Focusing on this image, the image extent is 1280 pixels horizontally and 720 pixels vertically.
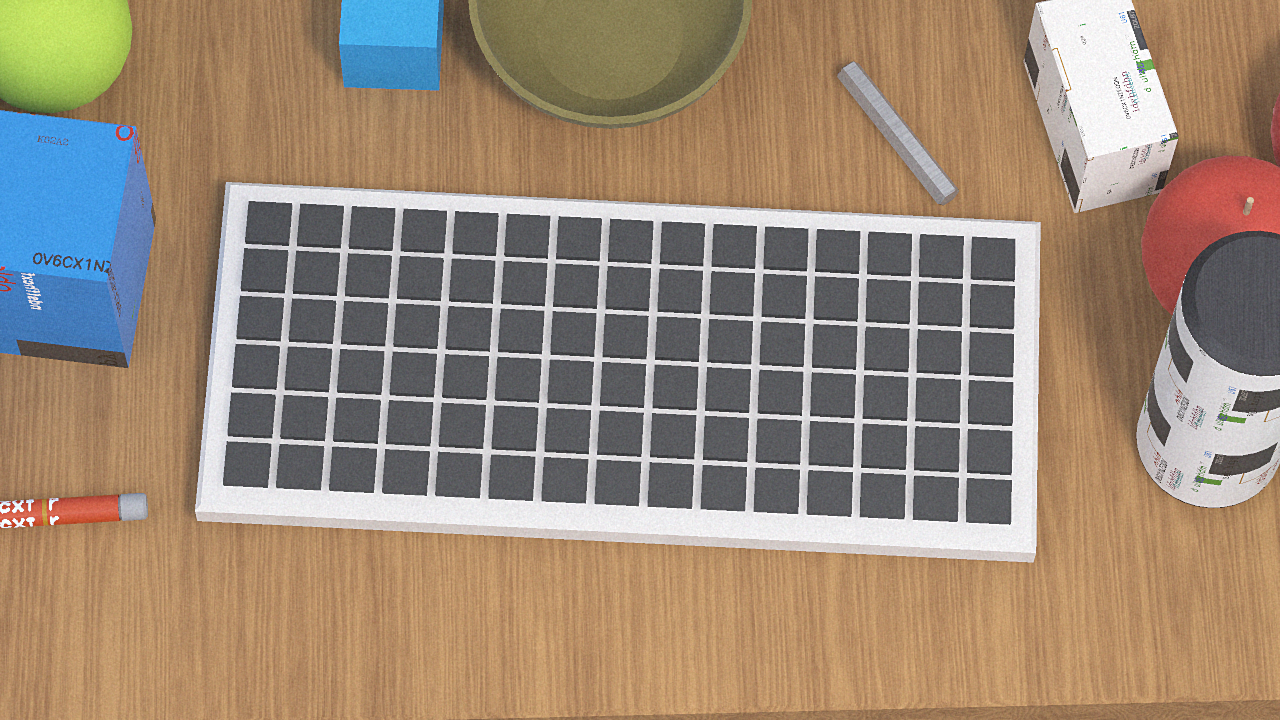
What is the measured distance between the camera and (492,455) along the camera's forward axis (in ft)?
5.037

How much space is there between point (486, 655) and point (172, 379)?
15.7 cm

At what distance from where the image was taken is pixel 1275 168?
60.84 inches

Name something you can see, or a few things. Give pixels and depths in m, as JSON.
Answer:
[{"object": "can", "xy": [1218, 378], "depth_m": 1.441}]

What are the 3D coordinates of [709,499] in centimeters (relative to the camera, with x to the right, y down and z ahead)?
(2.5, 5.0, 153.0)

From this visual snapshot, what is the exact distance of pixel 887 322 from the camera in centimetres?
156.0

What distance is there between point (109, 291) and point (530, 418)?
15.9cm

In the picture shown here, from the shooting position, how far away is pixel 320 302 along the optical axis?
5.110ft

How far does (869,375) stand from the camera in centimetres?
154.9

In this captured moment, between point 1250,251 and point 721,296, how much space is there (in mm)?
213

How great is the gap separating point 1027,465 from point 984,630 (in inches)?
2.43

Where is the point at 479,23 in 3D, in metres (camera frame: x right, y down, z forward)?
(-0.059, -0.124, 1.582)

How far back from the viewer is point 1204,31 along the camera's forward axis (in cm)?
162.4

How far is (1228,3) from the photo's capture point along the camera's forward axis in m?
1.629

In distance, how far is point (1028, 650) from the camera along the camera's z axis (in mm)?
1528
